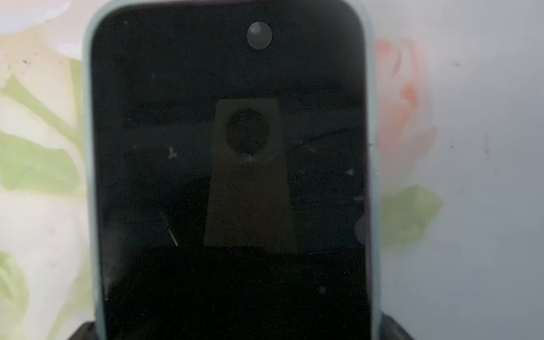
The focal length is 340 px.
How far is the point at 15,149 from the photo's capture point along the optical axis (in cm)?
11.1

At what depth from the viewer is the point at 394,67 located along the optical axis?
120 millimetres

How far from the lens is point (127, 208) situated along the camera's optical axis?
7.8 centimetres

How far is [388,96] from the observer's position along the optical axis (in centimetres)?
12.0

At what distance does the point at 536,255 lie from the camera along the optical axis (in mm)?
125

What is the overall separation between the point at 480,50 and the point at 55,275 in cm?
16.4

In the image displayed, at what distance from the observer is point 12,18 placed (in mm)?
110

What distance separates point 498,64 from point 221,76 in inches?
3.90

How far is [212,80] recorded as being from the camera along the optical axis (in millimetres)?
78

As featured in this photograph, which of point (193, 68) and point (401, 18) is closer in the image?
point (193, 68)

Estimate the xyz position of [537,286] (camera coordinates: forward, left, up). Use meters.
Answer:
(0.125, -0.085, -0.034)

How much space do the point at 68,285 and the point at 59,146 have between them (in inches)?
1.83

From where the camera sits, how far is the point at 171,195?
0.259 feet

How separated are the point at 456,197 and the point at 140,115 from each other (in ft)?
0.34

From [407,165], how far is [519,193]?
3.7 centimetres

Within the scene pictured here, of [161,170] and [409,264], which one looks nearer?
[161,170]

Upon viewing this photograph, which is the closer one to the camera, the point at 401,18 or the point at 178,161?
the point at 178,161

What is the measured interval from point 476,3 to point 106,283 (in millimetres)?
142

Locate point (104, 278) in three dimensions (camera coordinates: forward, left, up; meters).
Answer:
(0.078, 0.041, -0.024)

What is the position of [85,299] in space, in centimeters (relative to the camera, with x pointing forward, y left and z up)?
(11.4, 6.6, -4.2)

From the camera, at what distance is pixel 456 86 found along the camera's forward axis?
12.2 cm
